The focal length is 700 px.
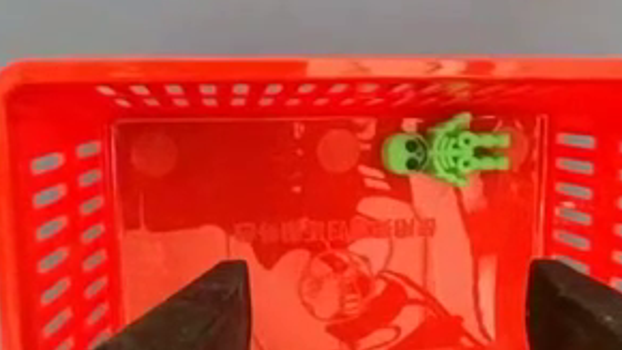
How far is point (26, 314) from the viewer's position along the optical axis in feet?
0.452

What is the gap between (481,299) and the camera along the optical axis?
0.674 feet

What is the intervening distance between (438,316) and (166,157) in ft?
0.299

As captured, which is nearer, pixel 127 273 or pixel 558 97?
pixel 558 97

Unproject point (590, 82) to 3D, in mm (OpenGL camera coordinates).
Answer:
(60, 20, -145)

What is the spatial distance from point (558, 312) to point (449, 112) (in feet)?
0.346

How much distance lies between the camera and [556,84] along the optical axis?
14.8 cm

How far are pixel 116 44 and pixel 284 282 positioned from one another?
0.080 m

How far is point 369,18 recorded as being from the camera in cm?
19.6

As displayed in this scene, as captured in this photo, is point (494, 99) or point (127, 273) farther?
point (127, 273)

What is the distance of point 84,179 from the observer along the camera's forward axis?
168 mm

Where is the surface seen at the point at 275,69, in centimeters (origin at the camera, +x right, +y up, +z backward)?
(-0.7, 2.0, -13.4)

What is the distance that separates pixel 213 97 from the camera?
0.162 m

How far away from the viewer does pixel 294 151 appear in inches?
7.57

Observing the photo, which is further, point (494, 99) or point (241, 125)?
point (241, 125)

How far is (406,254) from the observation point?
20.1 cm

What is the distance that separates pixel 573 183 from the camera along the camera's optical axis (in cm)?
19.2

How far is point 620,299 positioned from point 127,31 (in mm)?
144

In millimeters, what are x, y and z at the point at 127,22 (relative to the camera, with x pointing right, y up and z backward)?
(-49, 41, -187)

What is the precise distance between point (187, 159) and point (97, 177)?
24mm
